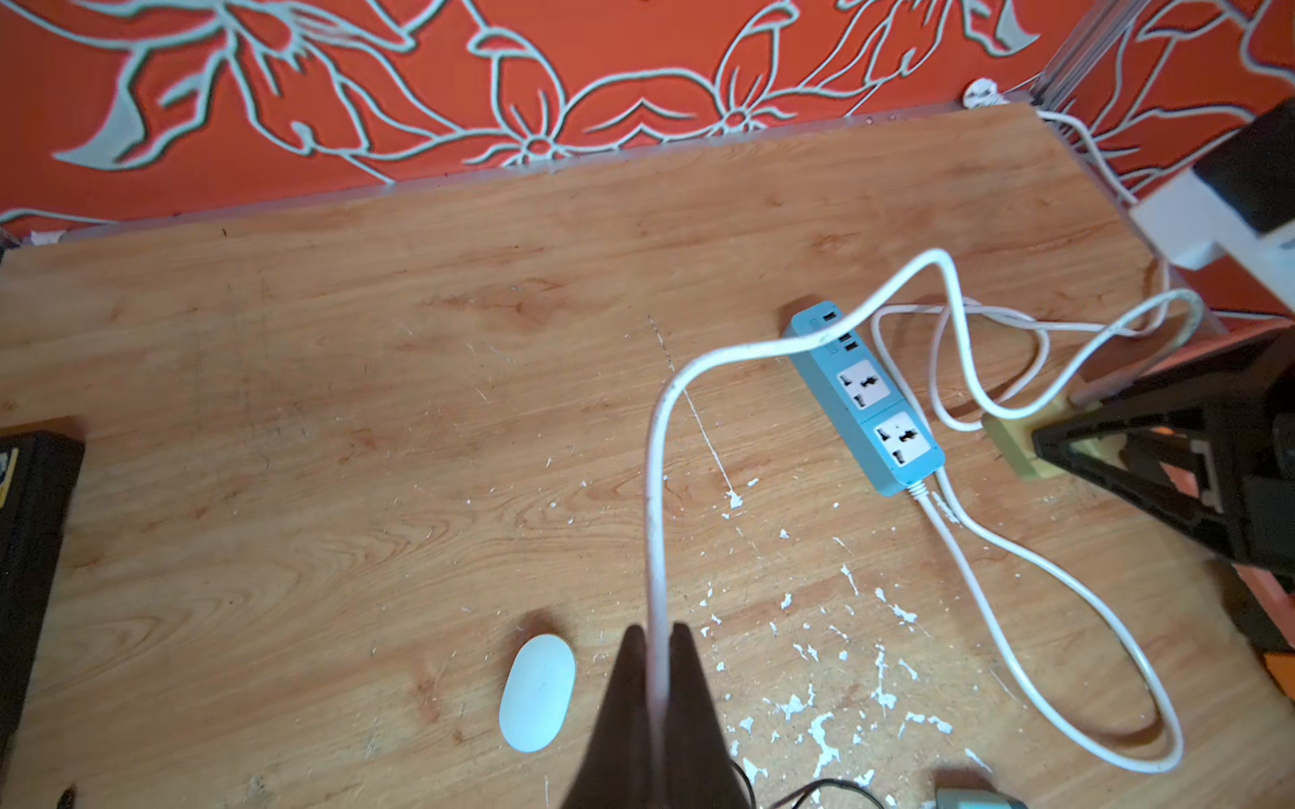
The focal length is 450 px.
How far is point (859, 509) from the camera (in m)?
0.37
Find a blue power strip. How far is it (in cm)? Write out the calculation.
Location: (892, 445)
Edge pixels: (837, 430), (898, 390)
Size in pixels = √((898 - 837)² + (430 - 390)²) = 73 px
True size ≈ 5.7 cm
Distance from the camera = focal length · true size / size in pixels = 450 · 5.7 / 73 = 35.1 cm
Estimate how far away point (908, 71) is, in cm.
55.5
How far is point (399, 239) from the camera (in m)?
0.44
